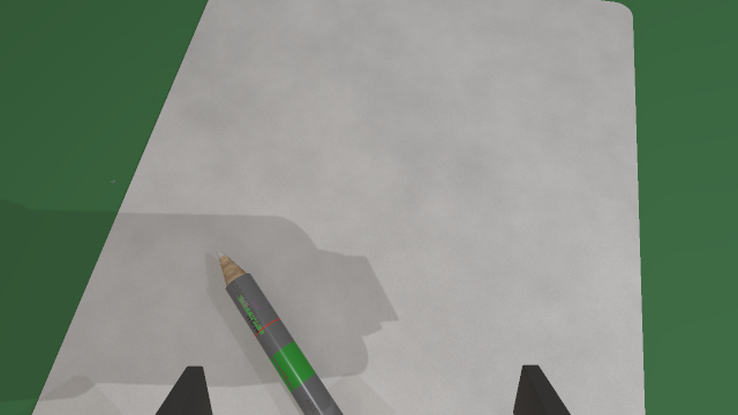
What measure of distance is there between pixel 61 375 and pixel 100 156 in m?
0.114

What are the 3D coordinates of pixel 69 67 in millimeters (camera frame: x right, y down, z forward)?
(-185, -87, 244)

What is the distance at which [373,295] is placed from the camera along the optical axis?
0.631 ft

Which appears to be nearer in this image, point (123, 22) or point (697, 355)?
point (697, 355)

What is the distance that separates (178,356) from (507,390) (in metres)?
0.153

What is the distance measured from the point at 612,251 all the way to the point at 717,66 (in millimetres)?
140

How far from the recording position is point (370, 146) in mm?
219

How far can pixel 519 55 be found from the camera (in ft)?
0.779

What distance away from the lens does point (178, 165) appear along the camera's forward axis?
0.717 feet

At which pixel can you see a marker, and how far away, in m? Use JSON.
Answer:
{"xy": [277, 341], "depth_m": 0.174}

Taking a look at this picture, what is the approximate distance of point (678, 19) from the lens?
0.245 m

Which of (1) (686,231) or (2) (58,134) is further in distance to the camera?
(2) (58,134)

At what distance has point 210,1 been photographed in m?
0.258

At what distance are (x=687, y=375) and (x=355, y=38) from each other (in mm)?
246

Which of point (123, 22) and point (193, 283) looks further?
point (123, 22)

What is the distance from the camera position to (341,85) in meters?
0.233

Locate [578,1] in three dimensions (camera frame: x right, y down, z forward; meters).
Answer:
(0.133, -0.131, 0.250)

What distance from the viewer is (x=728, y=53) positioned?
0.774ft
